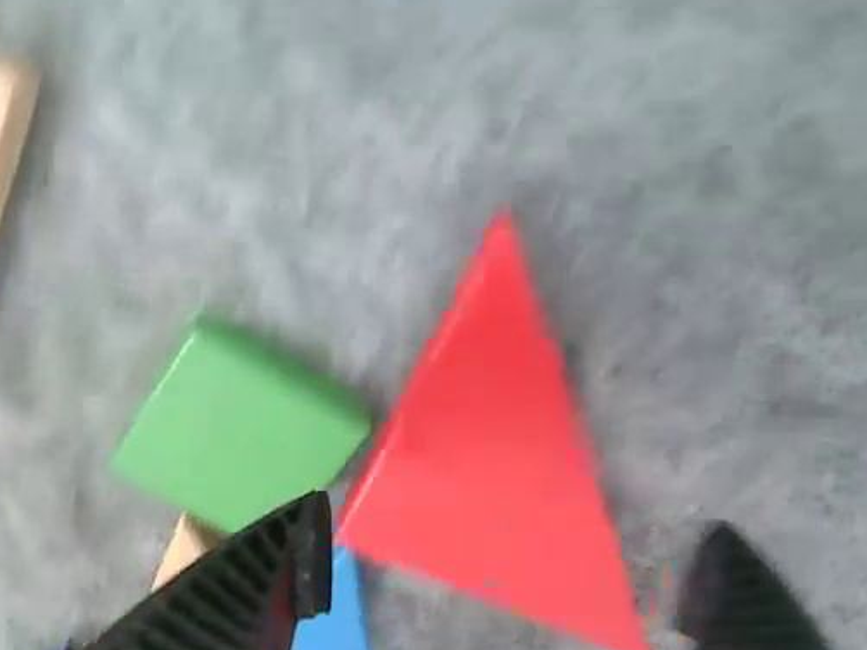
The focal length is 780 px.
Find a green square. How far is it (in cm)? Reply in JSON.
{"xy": [240, 429], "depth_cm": 13.8}
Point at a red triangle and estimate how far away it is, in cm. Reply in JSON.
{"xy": [479, 498], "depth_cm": 14.1}
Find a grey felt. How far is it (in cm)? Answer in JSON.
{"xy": [291, 156], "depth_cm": 12.2}
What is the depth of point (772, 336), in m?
0.131
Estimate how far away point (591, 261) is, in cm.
12.7
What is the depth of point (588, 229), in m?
0.125
